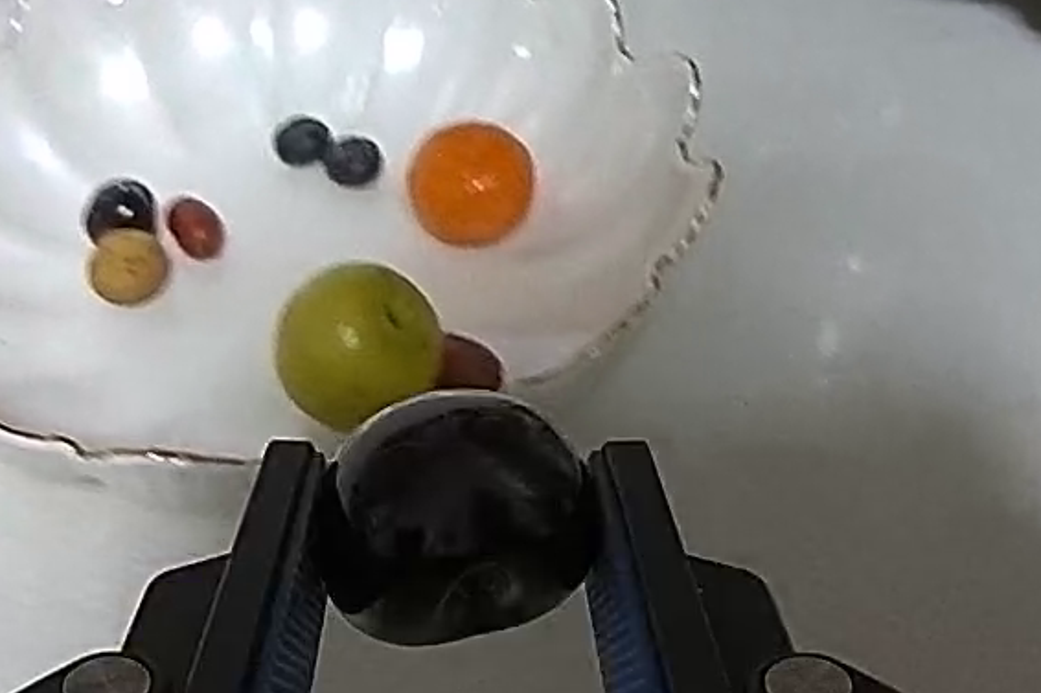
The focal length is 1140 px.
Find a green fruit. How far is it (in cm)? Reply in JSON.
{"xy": [359, 342], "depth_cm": 30.8}
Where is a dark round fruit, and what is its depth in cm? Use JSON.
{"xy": [462, 524], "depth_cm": 10.7}
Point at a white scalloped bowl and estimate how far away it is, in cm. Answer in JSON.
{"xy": [166, 85], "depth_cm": 44.9}
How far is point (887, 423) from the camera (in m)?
0.338
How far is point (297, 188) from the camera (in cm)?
42.9
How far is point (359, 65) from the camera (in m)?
0.461
